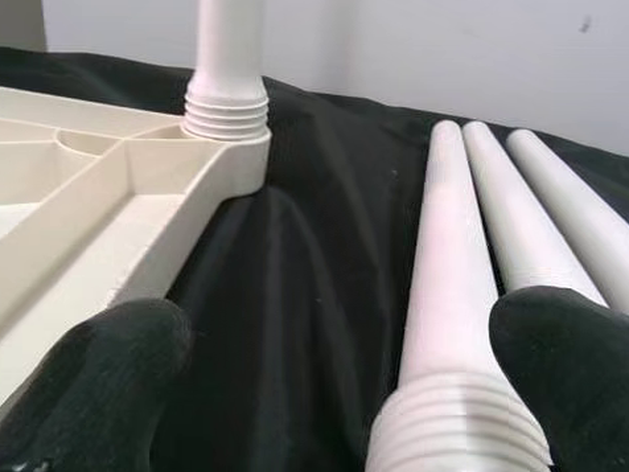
<question>For this image, determine the depth of the surface at column 375, row 331. In cm, please.</question>
<answer>21.0cm</answer>
<question>Quick one: depth of the surface at column 276, row 395? In cm, please.</question>
<answer>16.9cm</answer>
<question>Judging from the image, how far is the black cloth seen at column 297, row 319 from the surface at column 369, row 352? In cm, please.</question>
<answer>3.1cm</answer>
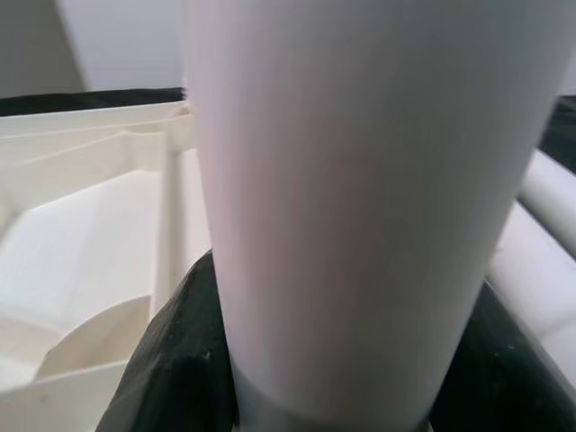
<question>For this image, determine the depth of the leg seen at column 359, row 198. In cm, please.</question>
<answer>4.9cm</answer>
<question>Quick one: depth of the surface at column 490, row 313? In cm, please.</question>
<answer>6.1cm</answer>
<question>Judging from the image, how far is the leg seen at column 359, row 198 from the surface at column 261, row 169? In cm, please.</question>
<answer>1.4cm</answer>
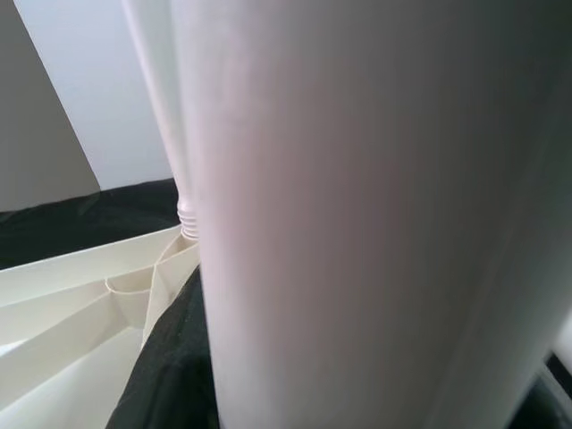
<question>For this image, determine the depth of the held leg seen at column 357, row 224. In cm, please.</question>
<answer>5.3cm</answer>
<question>Quick one: depth of the surface at column 364, row 391? In cm, please.</question>
<answer>6.2cm</answer>
<question>Judging from the image, how far is the held leg seen at column 357, row 224 from the surface at column 511, row 225? In cm, please.</question>
<answer>2.3cm</answer>
